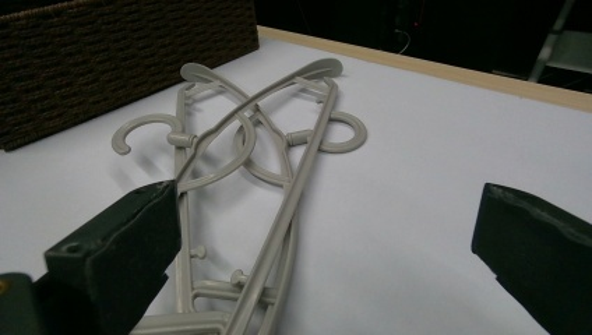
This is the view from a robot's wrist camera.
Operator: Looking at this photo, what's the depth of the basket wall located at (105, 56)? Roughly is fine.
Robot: 0.36 meters.
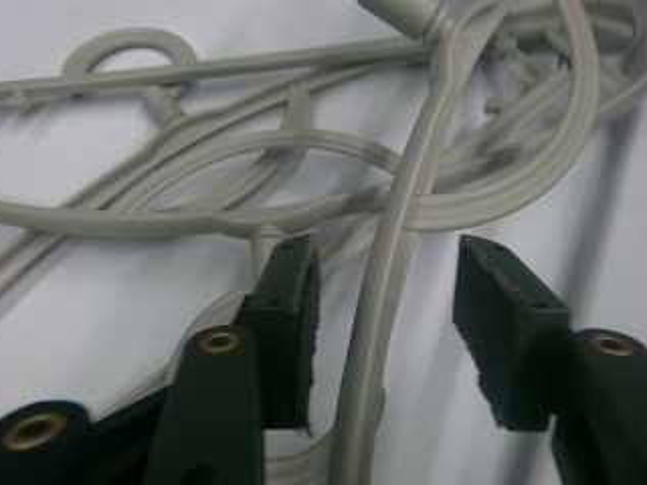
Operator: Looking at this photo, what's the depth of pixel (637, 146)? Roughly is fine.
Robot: 0.20 meters.
